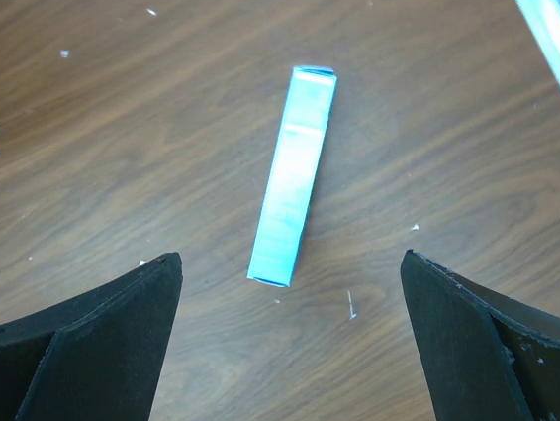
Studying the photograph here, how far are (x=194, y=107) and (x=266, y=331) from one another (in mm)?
198

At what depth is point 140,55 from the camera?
33.5 centimetres

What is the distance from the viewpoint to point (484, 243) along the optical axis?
30.4 centimetres

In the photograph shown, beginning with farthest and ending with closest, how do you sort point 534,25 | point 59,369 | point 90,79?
1. point 90,79
2. point 534,25
3. point 59,369

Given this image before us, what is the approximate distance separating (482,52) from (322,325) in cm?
25.4

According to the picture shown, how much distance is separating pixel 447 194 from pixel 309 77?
143mm

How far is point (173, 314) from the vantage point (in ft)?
0.468

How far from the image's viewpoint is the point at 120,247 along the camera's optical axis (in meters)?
0.341

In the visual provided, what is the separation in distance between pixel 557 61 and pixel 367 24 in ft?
0.498

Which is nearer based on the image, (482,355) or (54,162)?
(482,355)

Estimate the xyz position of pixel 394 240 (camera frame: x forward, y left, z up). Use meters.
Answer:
(0.313, -0.093, -0.024)

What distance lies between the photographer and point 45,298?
351mm

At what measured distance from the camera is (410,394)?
314mm

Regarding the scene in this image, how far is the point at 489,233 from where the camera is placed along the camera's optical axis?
30.4 centimetres

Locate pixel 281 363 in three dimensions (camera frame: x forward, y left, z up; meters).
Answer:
(0.326, -0.001, -0.128)

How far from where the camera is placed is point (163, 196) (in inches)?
13.19

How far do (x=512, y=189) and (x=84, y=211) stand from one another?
35.8 cm

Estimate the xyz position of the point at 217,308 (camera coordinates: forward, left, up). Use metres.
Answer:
(0.332, 0.053, -0.083)

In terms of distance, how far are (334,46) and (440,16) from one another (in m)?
0.087

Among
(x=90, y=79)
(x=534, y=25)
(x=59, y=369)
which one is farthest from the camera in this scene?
(x=90, y=79)

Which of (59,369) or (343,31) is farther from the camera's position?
(343,31)

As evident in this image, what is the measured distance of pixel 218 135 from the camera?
1.076 ft
